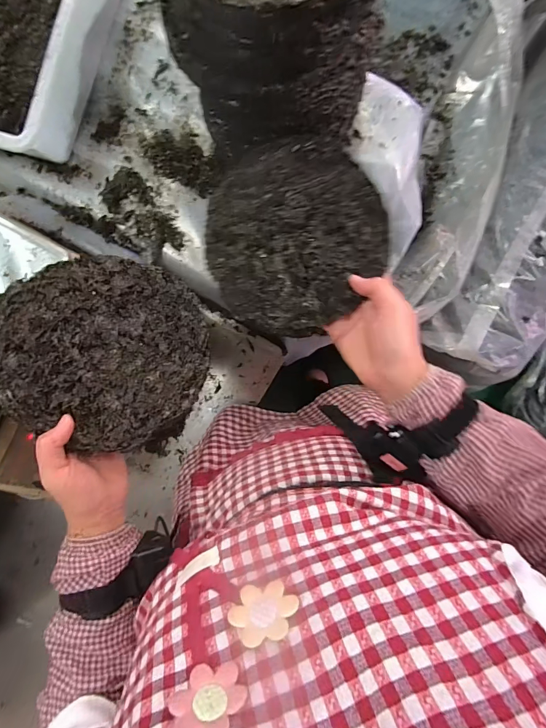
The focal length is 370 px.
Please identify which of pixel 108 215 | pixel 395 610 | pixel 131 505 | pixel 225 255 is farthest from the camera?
pixel 131 505

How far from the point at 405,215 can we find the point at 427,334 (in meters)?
0.18

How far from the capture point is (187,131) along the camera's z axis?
512 millimetres

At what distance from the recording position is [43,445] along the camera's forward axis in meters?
0.30

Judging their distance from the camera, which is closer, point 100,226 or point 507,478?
point 507,478

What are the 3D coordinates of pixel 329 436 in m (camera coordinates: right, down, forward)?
(0.063, 0.085, 0.465)

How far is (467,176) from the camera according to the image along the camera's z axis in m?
0.61

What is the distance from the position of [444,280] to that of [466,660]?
19.77 inches

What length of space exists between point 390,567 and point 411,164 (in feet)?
1.67

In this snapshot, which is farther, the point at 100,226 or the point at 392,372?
the point at 100,226

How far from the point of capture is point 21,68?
1.572ft

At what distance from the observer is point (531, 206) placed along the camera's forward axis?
561 mm

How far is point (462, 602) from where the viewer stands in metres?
0.22

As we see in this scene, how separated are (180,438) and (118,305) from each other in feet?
1.26

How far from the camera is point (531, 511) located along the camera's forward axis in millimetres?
338

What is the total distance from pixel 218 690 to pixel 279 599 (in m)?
0.05

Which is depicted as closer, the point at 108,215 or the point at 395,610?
the point at 395,610

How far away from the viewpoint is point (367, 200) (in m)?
0.38

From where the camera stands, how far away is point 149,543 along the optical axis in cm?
36.0

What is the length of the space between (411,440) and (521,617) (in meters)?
0.18

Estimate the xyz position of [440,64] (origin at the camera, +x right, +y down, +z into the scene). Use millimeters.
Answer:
(260, -482, 601)

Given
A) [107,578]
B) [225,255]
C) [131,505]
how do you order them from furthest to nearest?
[131,505] → [225,255] → [107,578]

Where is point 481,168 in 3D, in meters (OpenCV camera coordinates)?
(0.317, -0.309, 0.606)
